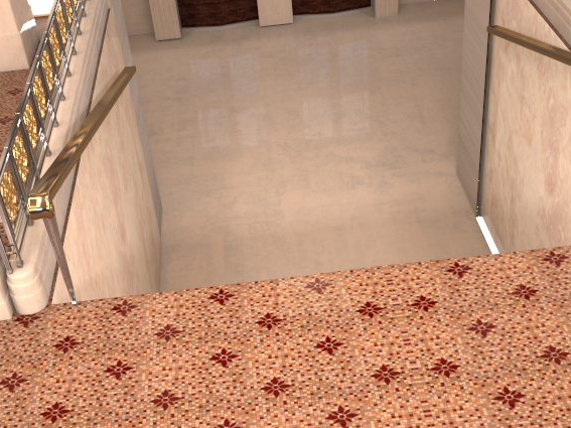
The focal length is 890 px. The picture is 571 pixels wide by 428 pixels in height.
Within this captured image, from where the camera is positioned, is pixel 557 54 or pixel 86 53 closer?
pixel 557 54

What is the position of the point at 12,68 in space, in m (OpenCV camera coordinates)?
(-2.45, -1.28, 8.24)

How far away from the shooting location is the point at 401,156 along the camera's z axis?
40.9ft

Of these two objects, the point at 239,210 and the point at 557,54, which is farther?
the point at 239,210

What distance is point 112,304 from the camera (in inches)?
204

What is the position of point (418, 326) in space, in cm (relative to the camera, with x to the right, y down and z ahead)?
(72, 61, 478)

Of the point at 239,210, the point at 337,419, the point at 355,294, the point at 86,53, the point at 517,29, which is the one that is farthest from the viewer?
the point at 239,210

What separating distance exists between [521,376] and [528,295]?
667 mm

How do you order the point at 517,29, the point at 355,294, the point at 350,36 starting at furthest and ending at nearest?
the point at 350,36 > the point at 517,29 > the point at 355,294

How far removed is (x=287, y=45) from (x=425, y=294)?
11.6 meters

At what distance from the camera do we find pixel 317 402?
435 cm

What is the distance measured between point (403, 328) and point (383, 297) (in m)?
0.30

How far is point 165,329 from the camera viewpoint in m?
4.93

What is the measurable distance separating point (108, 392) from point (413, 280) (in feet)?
6.06

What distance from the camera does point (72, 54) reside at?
7.60 m

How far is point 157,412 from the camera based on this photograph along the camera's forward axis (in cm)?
438

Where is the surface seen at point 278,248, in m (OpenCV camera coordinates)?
(-0.09, 0.42, 10.82)

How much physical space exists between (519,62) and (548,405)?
5.49 meters

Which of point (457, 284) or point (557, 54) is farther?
point (557, 54)

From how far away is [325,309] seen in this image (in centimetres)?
497

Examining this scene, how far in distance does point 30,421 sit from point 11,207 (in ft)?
4.39

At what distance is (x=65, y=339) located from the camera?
493 centimetres

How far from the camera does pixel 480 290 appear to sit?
16.4ft
